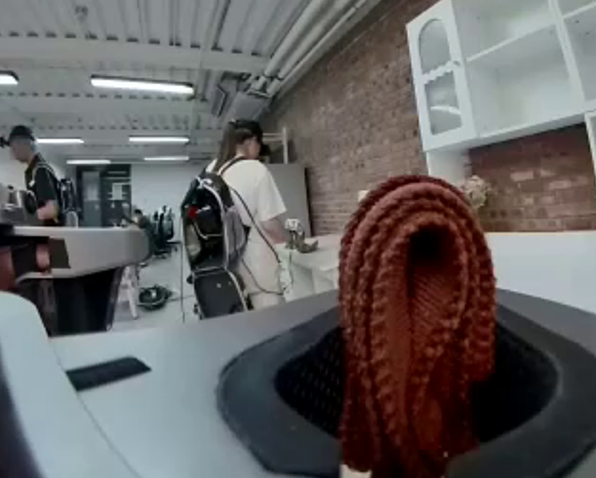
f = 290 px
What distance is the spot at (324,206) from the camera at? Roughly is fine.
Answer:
2986 millimetres
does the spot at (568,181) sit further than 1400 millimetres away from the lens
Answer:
no
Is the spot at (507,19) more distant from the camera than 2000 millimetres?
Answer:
no
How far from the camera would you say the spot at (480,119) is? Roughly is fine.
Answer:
864 millimetres
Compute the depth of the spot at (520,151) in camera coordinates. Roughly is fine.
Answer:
963 millimetres
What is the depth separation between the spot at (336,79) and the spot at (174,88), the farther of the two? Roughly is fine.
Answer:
1017 millimetres
